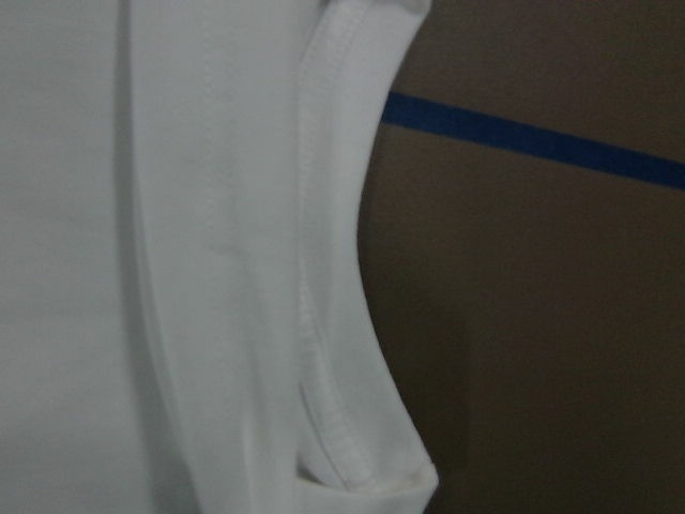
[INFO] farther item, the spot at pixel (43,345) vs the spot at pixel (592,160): spot at pixel (592,160)
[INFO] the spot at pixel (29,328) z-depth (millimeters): 125
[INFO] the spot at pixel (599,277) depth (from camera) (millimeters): 180
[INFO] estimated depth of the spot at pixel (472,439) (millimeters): 167
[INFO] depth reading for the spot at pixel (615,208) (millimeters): 180
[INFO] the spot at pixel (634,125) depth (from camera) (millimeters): 181
